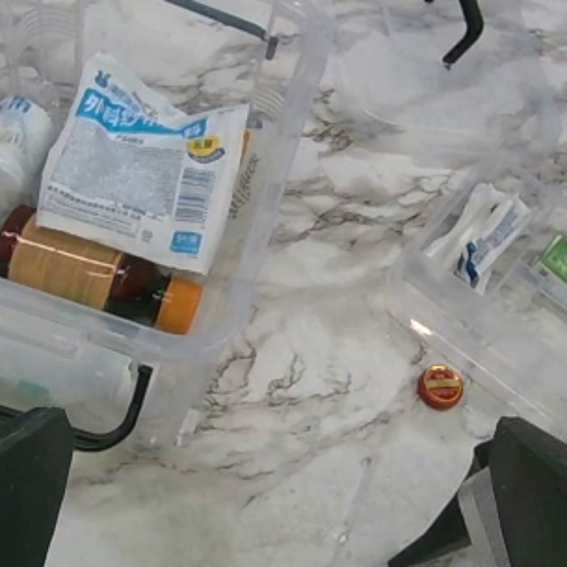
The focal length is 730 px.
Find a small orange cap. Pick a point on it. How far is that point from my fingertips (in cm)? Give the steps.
Where the fingertips would meet: at (273, 435), depth ≈ 14.9 cm
Small orange cap: at (441, 385), depth ≈ 41.6 cm
Forward = object depth − fingertip depth = 41.6 − 14.9 = 26.7 cm
Right of the fingertips ≈ 8.5 cm
Down from the fingertips ≈ 0.5 cm
Total distance = √(forward² + right² + down²) = √(26.7² + 8.5² + 0.5²) = 28.0 cm
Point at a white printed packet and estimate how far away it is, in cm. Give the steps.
Position in the image: (140, 175)
Edge pixels: (61, 136), (232, 191)
Size in the image = √((232 − 61)² + (191 − 136)²) = 180 px
Actual size ≈ 8.8 cm
Distance = focal length × actual size / size in the image = 730 × 8.8 / 180 = 35.7 cm
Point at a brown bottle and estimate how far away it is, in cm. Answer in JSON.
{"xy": [52, 261], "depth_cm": 34.7}
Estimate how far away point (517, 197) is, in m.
0.491
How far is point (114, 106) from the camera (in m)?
0.373
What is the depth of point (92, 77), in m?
0.366
